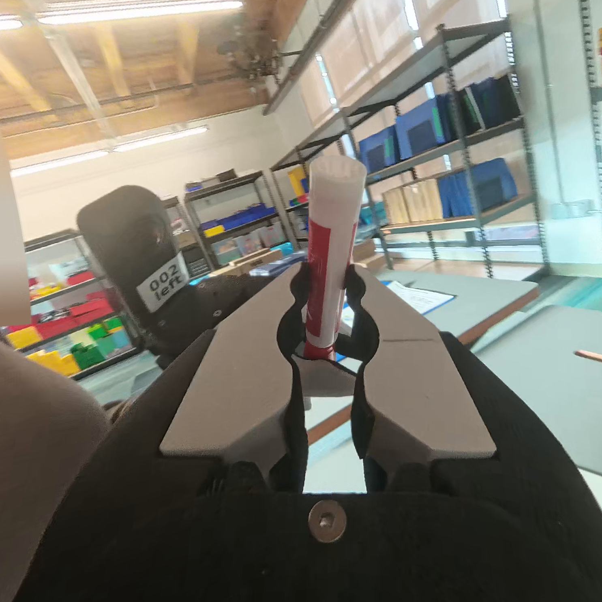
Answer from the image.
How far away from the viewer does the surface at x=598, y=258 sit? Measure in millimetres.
Around 2069 millimetres.
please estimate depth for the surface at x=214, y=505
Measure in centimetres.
Around 5.4 centimetres.
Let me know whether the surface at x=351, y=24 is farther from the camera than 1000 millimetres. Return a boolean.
True
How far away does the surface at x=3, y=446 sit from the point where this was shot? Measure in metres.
Around 0.187 metres.
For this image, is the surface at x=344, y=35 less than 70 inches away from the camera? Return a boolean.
False
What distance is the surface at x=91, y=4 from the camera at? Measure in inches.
Around 74.0 inches.
